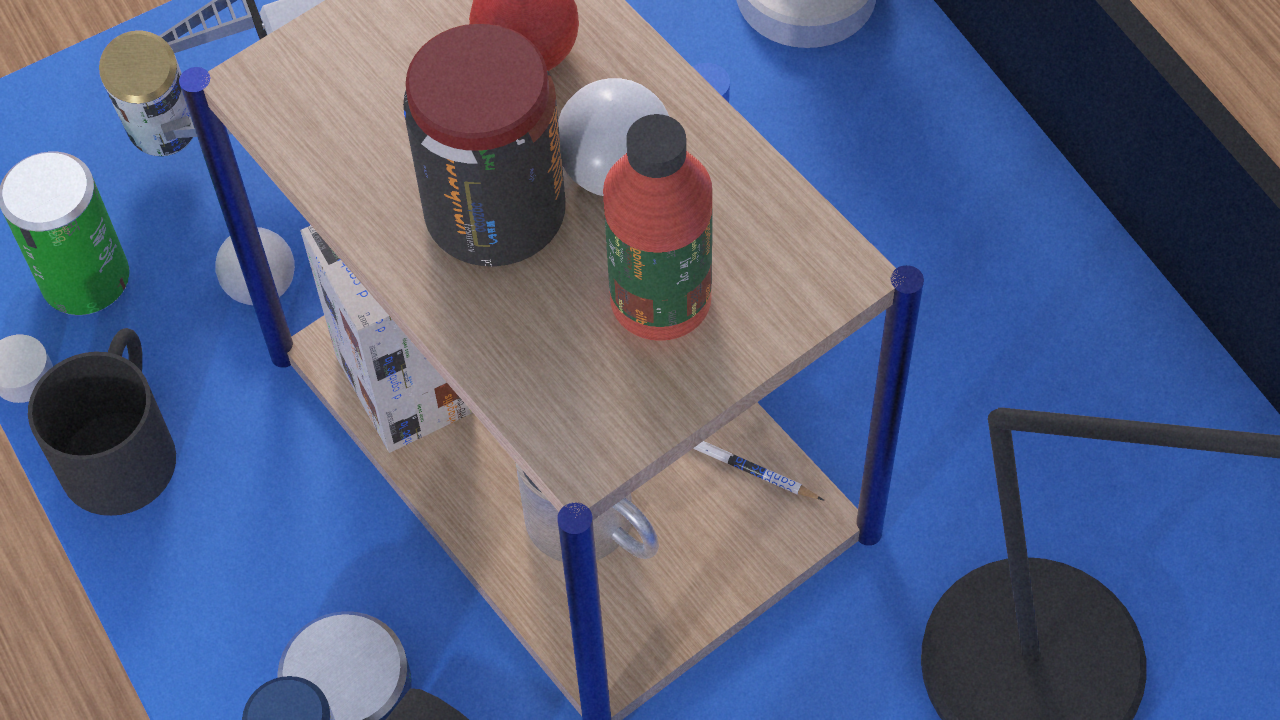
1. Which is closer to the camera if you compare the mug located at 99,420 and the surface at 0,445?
mug located at 99,420
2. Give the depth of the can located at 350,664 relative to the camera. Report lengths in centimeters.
148
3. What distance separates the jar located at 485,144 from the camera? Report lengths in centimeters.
117
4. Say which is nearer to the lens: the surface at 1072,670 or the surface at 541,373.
surface at 541,373
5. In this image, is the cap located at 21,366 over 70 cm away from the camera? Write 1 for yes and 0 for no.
1
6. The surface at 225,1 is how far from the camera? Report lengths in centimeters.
165
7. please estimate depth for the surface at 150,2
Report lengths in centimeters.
290
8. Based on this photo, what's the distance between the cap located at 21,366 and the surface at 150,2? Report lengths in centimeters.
138
